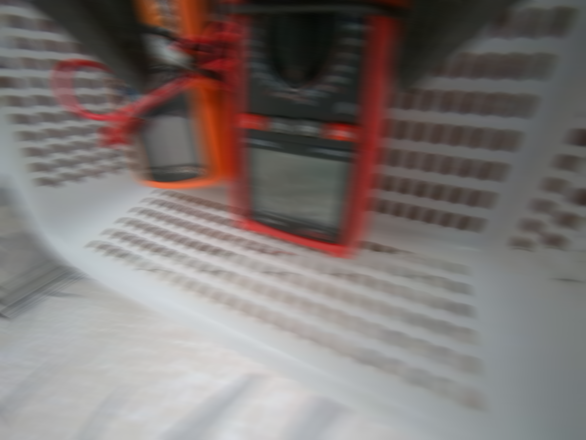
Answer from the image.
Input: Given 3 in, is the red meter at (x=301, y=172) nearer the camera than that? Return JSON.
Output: {"value": false}
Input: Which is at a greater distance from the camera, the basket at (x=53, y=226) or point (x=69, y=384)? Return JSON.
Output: {"value": "point (x=69, y=384)"}
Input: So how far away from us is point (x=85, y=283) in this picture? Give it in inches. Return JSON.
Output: {"value_in": 15.7}
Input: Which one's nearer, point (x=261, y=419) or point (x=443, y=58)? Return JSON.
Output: {"value": "point (x=443, y=58)"}
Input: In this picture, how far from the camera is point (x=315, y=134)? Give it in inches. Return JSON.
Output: {"value_in": 4.7}
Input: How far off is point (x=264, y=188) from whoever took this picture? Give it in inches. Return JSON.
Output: {"value_in": 5.8}
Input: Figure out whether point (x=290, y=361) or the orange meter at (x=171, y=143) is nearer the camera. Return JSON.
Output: {"value": "point (x=290, y=361)"}
